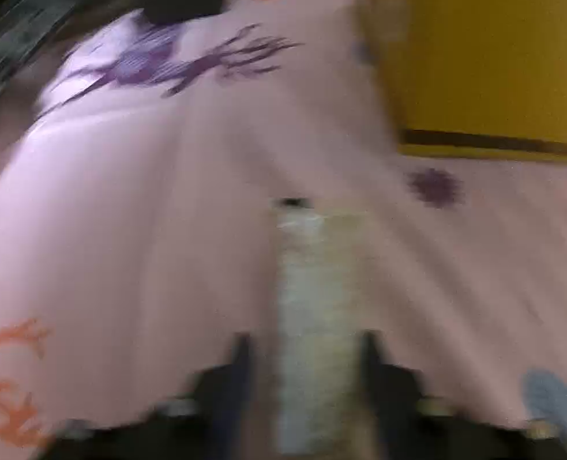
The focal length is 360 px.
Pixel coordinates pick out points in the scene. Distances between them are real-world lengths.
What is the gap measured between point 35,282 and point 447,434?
189 millimetres

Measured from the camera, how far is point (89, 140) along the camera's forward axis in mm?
210

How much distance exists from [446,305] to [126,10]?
401 mm

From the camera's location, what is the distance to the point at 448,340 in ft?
0.391

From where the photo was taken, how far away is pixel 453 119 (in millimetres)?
146

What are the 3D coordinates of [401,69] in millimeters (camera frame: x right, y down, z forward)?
(53, -75, 145)

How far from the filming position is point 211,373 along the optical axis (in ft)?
0.305

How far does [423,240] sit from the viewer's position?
14.4 centimetres

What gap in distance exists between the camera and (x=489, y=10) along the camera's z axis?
9.7 cm

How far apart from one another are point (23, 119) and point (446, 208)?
33.7 cm

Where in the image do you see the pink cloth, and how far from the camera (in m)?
(131,230), 0.162 m

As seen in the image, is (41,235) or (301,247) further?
(41,235)

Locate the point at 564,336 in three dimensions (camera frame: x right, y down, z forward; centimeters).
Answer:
(12.0, 4.4, 11.1)

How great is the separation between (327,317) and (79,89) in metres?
0.287

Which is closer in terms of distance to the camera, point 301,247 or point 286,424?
point 286,424

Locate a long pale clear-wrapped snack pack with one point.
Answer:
(314, 323)

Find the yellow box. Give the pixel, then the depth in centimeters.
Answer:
[536,58], 10.9 centimeters

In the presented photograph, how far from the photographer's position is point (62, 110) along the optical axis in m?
0.243

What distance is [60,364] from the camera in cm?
12.6
